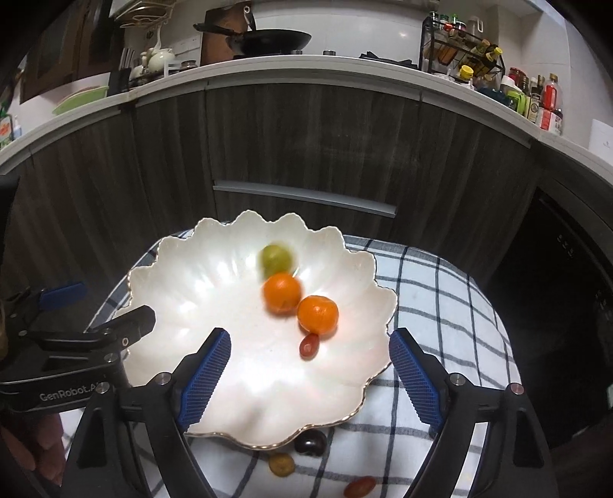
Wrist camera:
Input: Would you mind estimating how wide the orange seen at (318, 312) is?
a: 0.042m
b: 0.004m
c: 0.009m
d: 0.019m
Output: a
